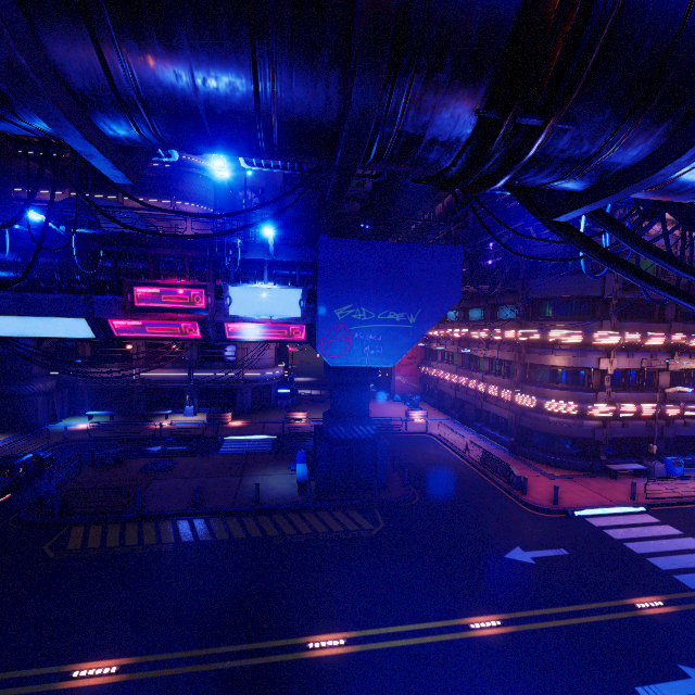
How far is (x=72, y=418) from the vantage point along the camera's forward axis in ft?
108

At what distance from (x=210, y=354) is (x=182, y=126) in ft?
120

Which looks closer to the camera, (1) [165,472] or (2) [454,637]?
(2) [454,637]

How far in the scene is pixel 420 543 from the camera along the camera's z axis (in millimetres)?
15336

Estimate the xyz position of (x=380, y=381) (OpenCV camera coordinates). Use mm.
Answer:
(4545, 4694, 47688)

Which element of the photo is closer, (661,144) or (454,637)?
(661,144)

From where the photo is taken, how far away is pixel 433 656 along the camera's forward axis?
10.0 metres

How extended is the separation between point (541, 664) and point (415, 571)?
465 centimetres

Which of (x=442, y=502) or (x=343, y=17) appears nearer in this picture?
(x=343, y=17)

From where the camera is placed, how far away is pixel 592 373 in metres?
23.0

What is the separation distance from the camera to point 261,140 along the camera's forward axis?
215 centimetres

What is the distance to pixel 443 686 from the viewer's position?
9.18 metres

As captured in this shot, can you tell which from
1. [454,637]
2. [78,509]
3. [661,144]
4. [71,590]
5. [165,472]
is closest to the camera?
[661,144]

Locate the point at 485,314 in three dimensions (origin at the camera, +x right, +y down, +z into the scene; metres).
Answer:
(12.60, -3.01, 31.62)

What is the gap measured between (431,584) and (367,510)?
5511 millimetres

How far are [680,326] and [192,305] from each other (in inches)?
1204

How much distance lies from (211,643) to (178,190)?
3928cm

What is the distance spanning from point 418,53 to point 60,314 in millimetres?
18484

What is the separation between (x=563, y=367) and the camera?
23953 mm

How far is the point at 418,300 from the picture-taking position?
17328 mm

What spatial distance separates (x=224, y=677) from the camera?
30.5 feet

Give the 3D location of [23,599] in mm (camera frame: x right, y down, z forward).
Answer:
(-10880, 8475, 11664)

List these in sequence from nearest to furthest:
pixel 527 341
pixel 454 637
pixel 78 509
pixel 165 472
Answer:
pixel 454 637 < pixel 78 509 < pixel 165 472 < pixel 527 341
